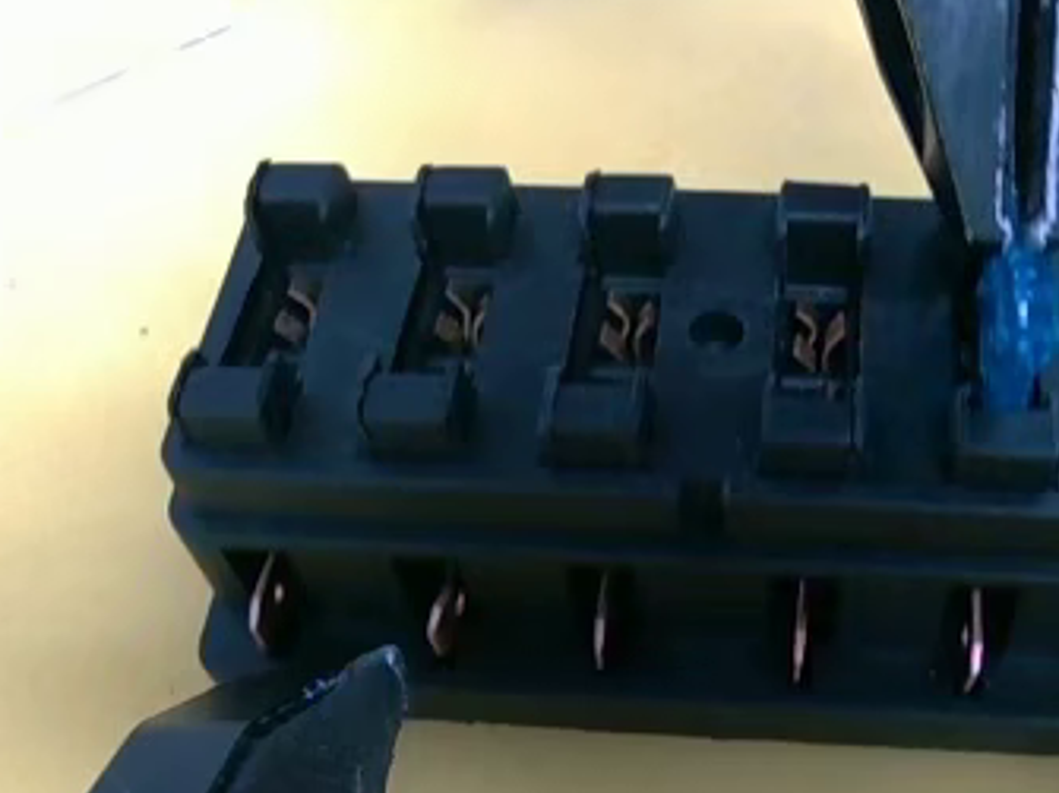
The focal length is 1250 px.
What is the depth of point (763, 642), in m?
0.111
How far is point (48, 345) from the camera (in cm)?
15.0
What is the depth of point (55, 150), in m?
0.167
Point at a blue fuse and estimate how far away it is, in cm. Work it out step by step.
Location: (1022, 333)
Edge pixels: (1021, 244), (1021, 409)
Apparent size = 409 - 244 = 165 px
Physical size ≈ 1.3 cm
Distance = focal length × physical size / apparent size = 1250 × 1.3 / 165 = 9.8 cm
